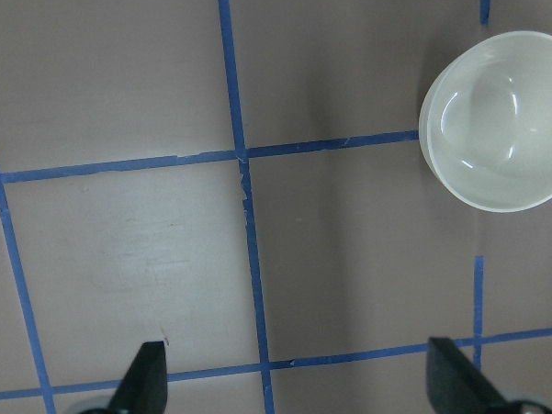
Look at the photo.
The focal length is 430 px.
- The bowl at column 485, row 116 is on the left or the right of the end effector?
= right
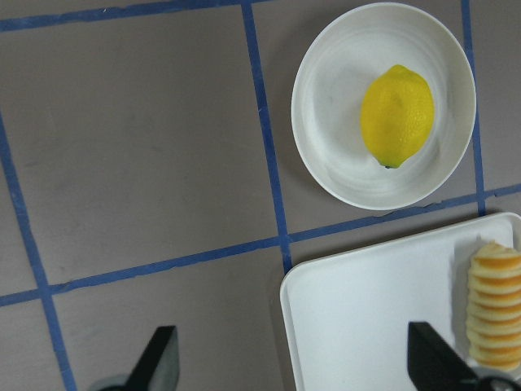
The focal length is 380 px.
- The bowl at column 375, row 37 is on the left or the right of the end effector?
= right
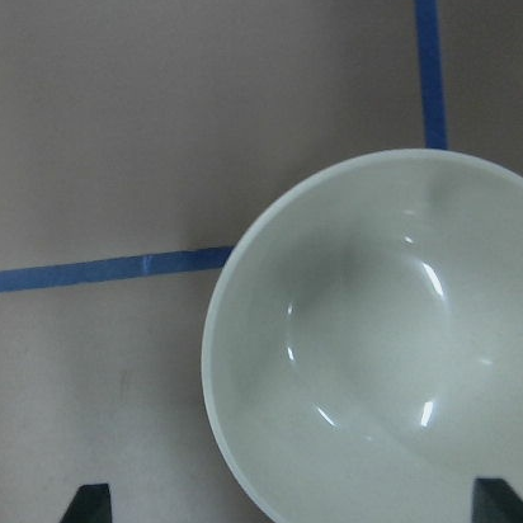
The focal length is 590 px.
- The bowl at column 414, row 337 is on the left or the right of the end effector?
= right
